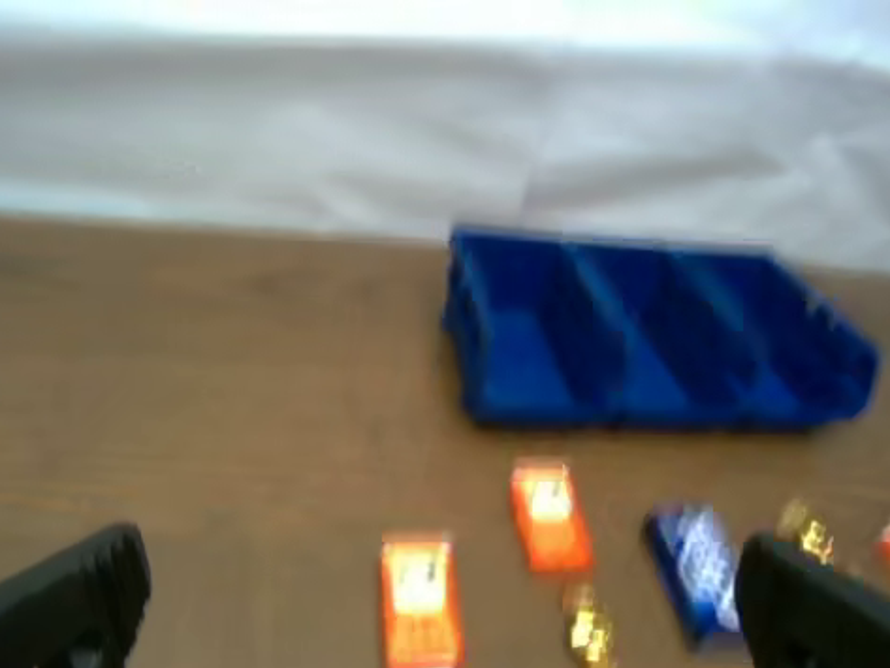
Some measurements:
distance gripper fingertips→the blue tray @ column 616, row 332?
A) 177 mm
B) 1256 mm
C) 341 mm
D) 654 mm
C

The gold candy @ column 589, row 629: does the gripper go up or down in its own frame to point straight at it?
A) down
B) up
A

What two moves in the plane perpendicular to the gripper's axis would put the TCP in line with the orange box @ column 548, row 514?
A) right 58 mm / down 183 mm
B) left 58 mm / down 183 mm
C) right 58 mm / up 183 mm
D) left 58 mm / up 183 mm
A

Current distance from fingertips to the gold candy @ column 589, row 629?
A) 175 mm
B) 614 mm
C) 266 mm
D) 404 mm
C

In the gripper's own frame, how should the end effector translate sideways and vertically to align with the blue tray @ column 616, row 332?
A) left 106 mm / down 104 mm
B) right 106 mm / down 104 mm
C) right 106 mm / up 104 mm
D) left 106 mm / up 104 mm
B

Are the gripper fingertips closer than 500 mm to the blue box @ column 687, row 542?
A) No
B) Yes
B

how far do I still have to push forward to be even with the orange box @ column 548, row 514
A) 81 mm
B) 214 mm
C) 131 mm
B

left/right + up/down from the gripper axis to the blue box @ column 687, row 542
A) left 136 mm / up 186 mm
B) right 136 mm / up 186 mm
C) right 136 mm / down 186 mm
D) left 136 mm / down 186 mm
C

